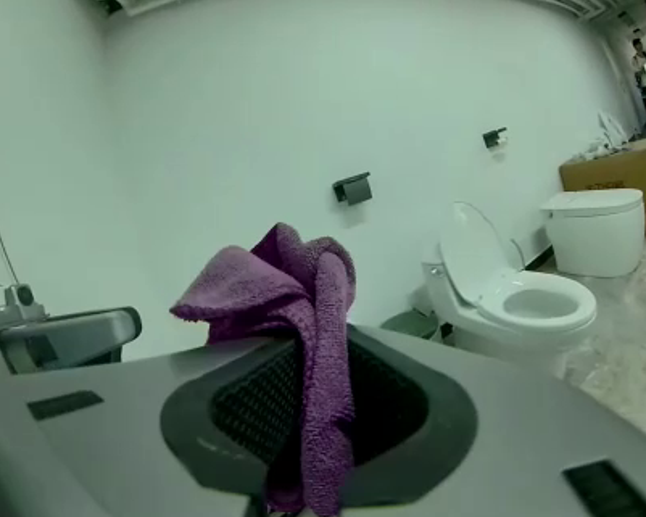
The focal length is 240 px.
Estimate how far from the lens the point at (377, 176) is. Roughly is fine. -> 124 cm
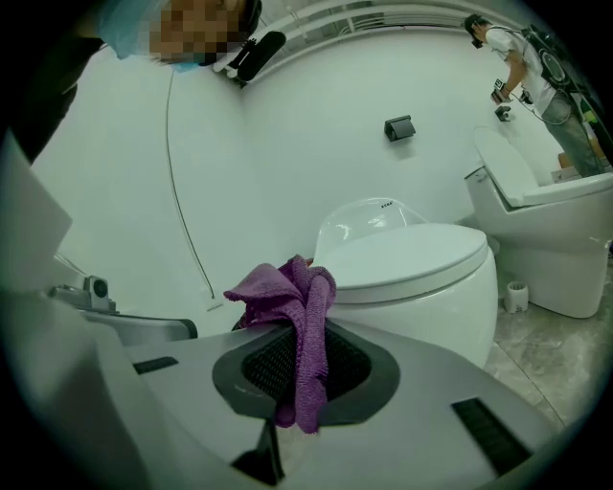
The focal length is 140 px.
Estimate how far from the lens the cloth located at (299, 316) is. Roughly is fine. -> 9 cm
